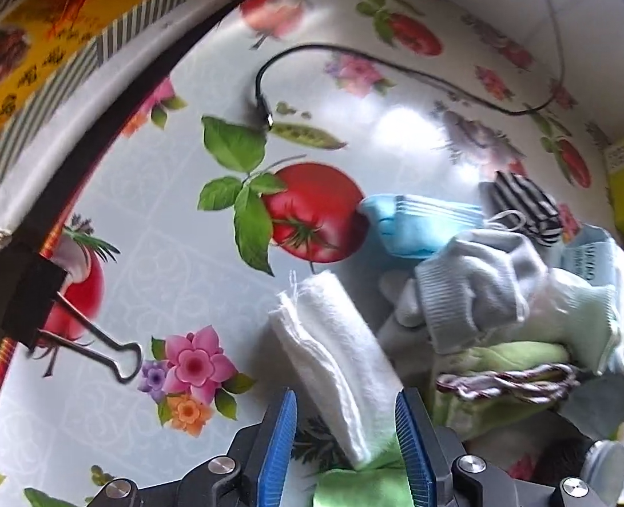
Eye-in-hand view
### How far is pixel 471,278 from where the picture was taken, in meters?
About 0.163 m from the camera.

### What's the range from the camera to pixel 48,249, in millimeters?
That's 165 mm.

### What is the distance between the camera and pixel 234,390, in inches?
The camera is 6.7 in from pixel 234,390.

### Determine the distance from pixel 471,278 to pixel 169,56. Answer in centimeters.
They're about 28.6 cm apart.

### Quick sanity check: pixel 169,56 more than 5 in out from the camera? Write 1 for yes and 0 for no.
1

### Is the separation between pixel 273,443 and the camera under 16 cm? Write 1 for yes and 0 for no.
1

